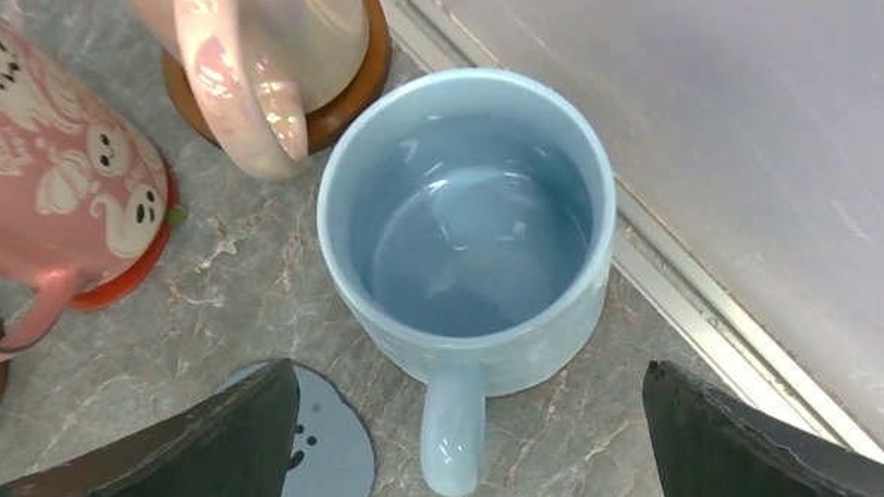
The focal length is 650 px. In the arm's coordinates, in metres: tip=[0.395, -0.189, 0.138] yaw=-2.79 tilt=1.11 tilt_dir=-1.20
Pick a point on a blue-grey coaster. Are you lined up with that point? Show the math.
Blue-grey coaster: pixel (328, 485)
Spot straight below the gripper: (478, 390)
Gap right in the image ≈ -0.067 m
Gap up in the image ≈ -0.033 m
Image right, in the arm's axes = (cos(yaw), sin(yaw)) = (cos(-2.79), sin(-2.79)) = (-0.939, -0.344)
Image up, in the arm's axes = (-sin(yaw), cos(yaw)) = (0.344, -0.939)
Move = gap right · image right + gap up · image up = -0.067 · (-0.939, -0.344) + (-0.033) · (0.344, -0.939) = (0.052, 0.054) m
Target = tip + move = (0.395, -0.189) + (0.052, 0.054) = (0.447, -0.135) m
Length of the move = √(0.052² + 0.054²) = 0.075 m
Lined up (within 0.02 m)? 0.075 ≥ 0.02, so no
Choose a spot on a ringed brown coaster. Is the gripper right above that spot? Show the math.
Ringed brown coaster: pixel (371, 75)
Spot straight below the gripper: (478, 390)
Gap right in the image ≈ -0.053 m
Gap up in the image ≈ 0.152 m
Image right, in the arm's axes = (cos(yaw), sin(yaw)) = (cos(-2.79), sin(-2.79)) = (-0.939, -0.344)
Image up, in the arm's axes = (-sin(yaw), cos(yaw)) = (0.344, -0.939)
Move = gap right · image right + gap up · image up = -0.053 · (-0.939, -0.344) + 0.152 · (0.344, -0.939) = (0.102, -0.124) m
Target = tip + move = (0.395, -0.189) + (0.102, -0.124) = (0.497, -0.313) m
Length of the move = √(0.102² + (-0.124)²) = 0.161 m
Lined up (within 0.02 m)? 0.161 ≥ 0.02, so no
